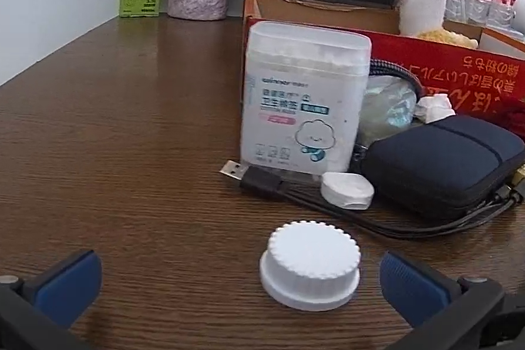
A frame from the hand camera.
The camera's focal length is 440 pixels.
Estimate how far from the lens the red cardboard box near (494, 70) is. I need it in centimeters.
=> 32.8 centimeters.
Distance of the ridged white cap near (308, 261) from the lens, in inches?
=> 6.4 inches.
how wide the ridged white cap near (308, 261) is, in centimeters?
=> 3.9 centimeters.
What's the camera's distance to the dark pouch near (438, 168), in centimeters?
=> 21.6 centimeters.
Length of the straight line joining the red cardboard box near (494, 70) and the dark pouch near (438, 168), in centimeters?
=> 17.6 centimeters.
